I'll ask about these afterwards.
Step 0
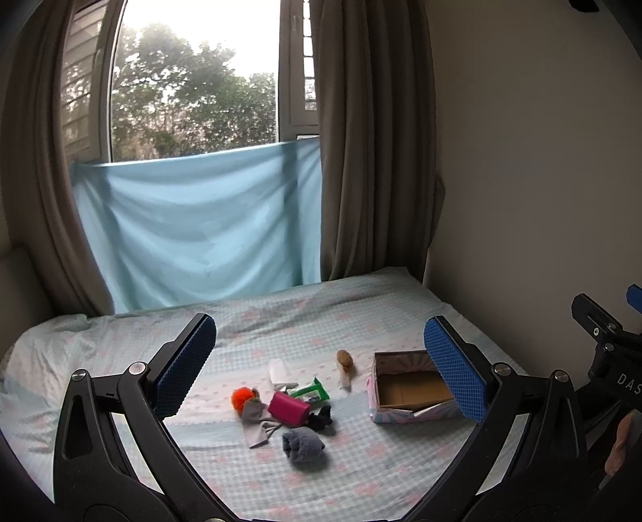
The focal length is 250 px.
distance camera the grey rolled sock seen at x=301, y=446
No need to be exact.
416 mm
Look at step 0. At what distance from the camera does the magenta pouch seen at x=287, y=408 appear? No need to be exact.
524 mm
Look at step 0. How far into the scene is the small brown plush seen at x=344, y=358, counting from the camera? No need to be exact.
682 mm
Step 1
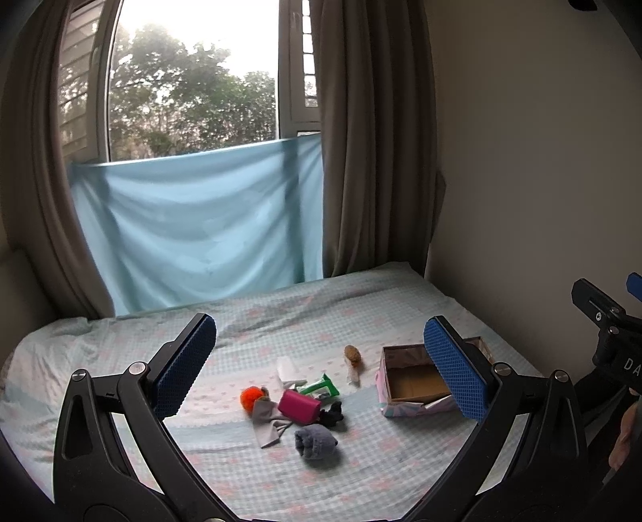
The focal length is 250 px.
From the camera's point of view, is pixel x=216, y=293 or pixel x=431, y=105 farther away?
pixel x=216, y=293
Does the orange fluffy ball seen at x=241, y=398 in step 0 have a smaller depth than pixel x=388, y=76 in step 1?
yes
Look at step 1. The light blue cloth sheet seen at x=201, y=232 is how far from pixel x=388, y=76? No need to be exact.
1097 mm
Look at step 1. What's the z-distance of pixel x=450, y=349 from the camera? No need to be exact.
86 mm
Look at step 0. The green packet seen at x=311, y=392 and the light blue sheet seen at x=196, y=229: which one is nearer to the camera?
the green packet
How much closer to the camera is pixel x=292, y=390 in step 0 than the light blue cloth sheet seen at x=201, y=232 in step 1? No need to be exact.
461 mm
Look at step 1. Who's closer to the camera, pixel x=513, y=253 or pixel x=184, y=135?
pixel x=513, y=253
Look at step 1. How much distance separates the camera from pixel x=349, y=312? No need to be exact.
907 mm
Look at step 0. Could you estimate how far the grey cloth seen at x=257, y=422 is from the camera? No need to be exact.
513 mm
